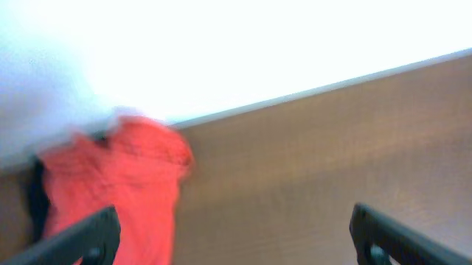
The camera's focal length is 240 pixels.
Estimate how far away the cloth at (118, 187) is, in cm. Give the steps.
Physical size ≈ 20.4 cm
Edges: (46, 172), (175, 200)
Apparent size = √((175 - 46)² + (200 - 172)²) = 132 px
Depth = focal length · physical size / apparent size = 240 · 20.4 / 132 = 37.1 cm
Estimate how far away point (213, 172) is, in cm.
37.3
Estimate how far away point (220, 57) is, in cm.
31.8
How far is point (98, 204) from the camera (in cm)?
34.5
